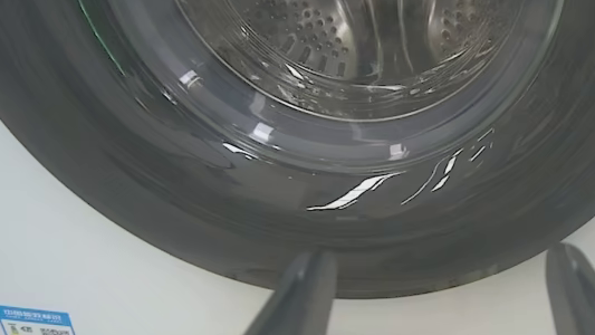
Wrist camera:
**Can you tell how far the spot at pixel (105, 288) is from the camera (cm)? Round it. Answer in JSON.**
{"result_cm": 54}

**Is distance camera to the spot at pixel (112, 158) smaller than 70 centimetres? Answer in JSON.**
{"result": true}

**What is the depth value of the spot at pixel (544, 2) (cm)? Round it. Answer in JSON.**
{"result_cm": 34}

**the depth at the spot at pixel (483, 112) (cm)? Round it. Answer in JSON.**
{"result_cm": 40}

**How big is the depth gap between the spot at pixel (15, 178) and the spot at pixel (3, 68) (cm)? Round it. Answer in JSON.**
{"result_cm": 8}

